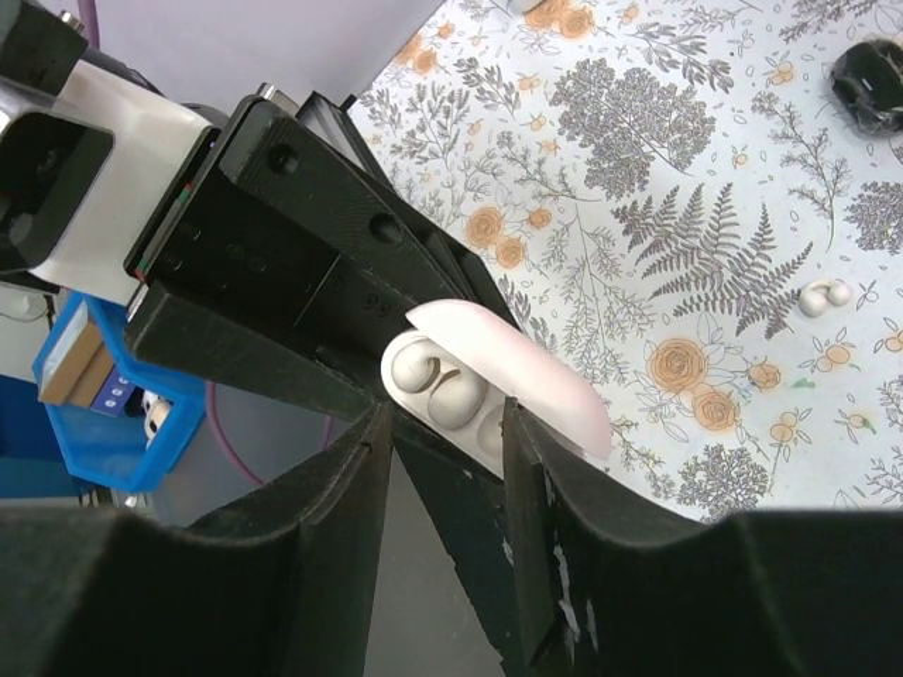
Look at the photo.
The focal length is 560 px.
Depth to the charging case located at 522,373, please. Depth: 13.9 cm.
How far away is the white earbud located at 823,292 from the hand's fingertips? About 33.0 cm from the white earbud located at 823,292.
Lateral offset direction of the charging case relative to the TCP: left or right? right
